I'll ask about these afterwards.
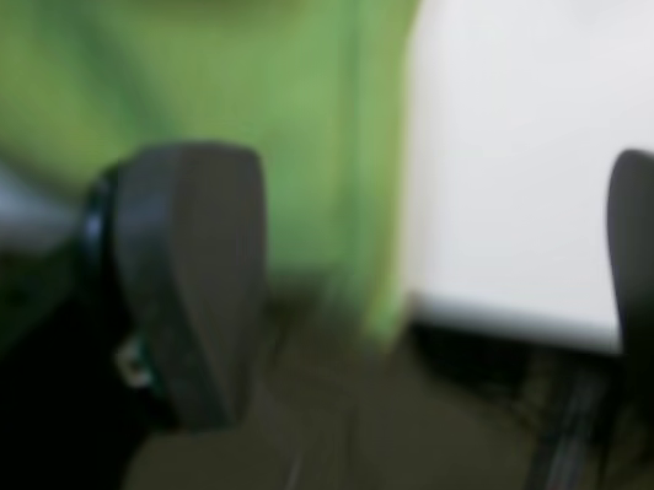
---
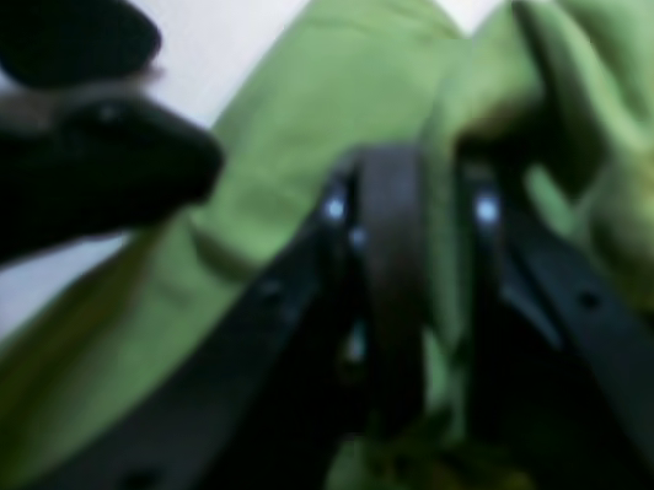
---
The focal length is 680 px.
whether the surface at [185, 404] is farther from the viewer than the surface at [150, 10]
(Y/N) N.
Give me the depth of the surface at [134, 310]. 178 millimetres.
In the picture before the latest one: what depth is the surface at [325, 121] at 179 millimetres.
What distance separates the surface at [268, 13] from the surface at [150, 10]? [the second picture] 37 millimetres.
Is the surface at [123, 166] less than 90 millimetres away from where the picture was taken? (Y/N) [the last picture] N.
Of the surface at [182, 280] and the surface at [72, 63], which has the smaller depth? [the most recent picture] The surface at [182, 280].
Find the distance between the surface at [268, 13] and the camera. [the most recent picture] 219 millimetres.
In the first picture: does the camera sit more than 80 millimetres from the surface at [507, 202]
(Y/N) Y.
